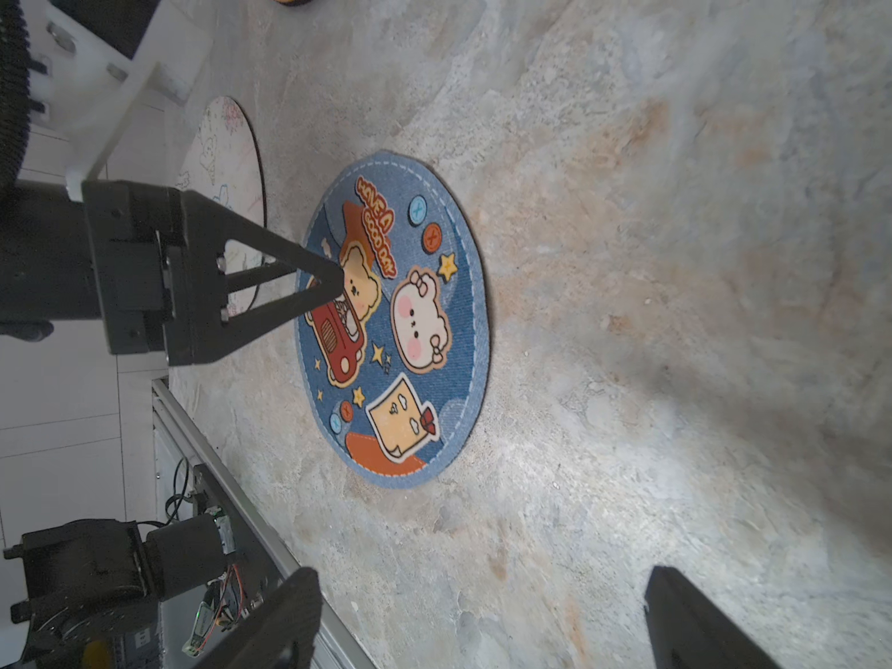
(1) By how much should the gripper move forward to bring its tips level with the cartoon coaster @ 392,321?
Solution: Something like 146 millimetres.
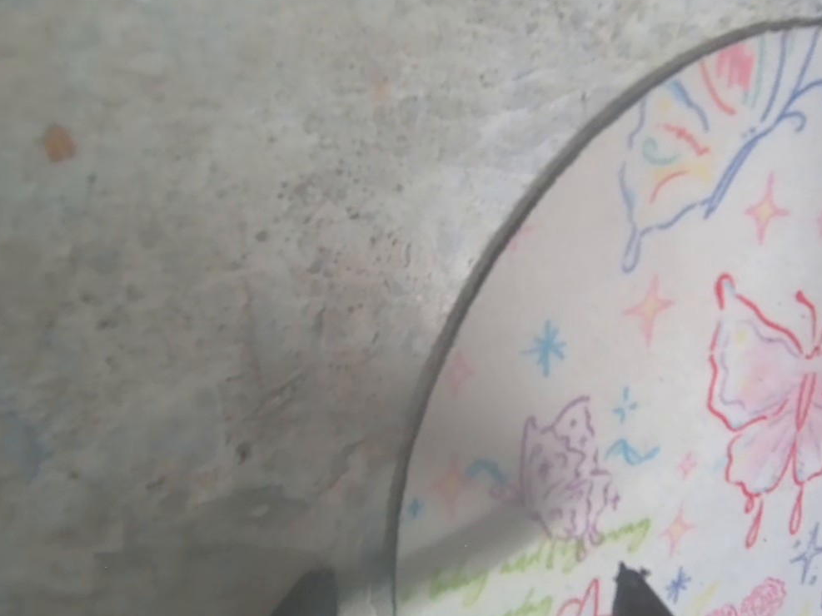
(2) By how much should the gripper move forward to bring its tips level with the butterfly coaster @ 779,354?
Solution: Something like 37 millimetres.
